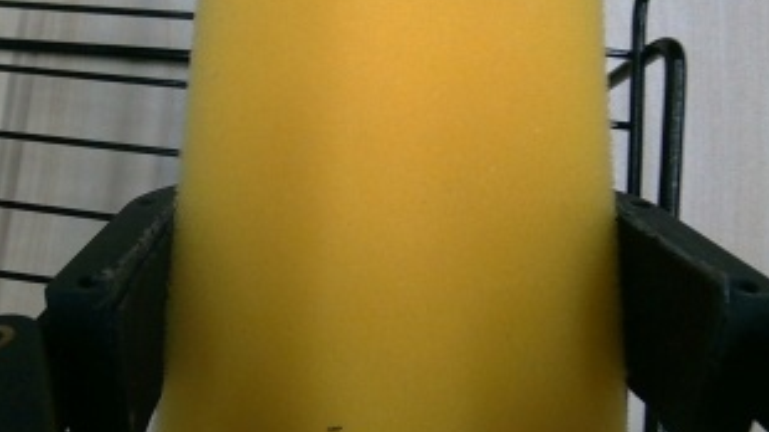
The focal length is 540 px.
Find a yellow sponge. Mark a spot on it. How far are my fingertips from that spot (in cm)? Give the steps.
Where the fingertips would meet: pixel (383, 219), depth: about 11.4 cm
Yellow sponge: pixel (395, 194), depth: about 8.0 cm
Forward = object depth - fingertip depth = 8.0 - 11.4 = -3.4 cm
Right of the fingertips: about -0.1 cm
Down from the fingertips: about -0.6 cm
Straight-line distance = sqrt(forward^2 + right^2 + down^2) = sqrt((-3.4)^2 + (-0.1)^2 + (-0.6)^2) = 3.5 cm
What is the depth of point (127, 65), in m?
0.173
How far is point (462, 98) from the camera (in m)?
0.082
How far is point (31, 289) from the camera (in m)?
0.168
